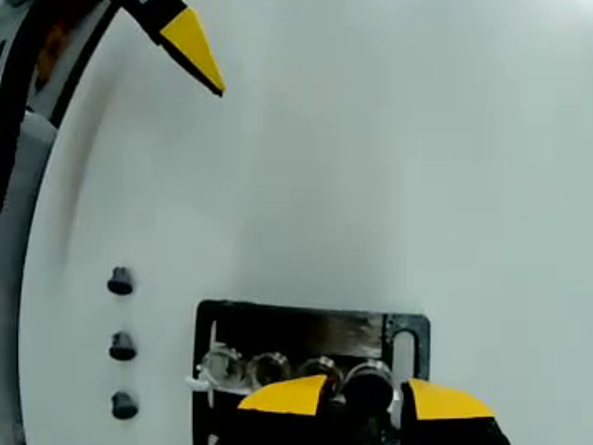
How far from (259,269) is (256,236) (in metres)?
0.021

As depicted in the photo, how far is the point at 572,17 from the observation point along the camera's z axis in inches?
9.33

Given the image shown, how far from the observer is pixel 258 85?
254mm

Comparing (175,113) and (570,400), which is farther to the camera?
(175,113)

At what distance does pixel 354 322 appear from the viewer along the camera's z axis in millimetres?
154

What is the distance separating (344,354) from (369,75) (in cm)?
19.5

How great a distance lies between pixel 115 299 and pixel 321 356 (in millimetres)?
158

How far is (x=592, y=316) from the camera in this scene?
0.166m

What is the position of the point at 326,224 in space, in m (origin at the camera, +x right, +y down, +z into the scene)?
(0.018, 0.002, 0.214)

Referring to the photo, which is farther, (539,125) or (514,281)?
(539,125)

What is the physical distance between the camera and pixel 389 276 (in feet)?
0.652

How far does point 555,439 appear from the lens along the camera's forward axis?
147 mm

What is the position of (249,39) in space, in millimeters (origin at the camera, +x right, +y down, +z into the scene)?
(-45, -156, 273)

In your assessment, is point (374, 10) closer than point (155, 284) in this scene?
No

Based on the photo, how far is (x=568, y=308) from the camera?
6.74 inches

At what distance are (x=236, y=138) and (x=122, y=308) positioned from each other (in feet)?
0.471

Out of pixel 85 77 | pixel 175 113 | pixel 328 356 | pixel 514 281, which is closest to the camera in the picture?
pixel 328 356

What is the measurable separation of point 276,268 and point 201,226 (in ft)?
0.191

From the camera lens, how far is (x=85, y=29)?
4.106ft

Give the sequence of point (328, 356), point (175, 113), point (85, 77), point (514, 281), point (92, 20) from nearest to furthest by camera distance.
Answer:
point (328, 356)
point (514, 281)
point (175, 113)
point (85, 77)
point (92, 20)

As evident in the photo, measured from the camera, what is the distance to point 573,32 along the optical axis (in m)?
0.231

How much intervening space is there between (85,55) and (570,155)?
1745 millimetres

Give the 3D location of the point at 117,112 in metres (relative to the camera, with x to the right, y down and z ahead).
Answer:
(-0.163, -0.094, 0.274)
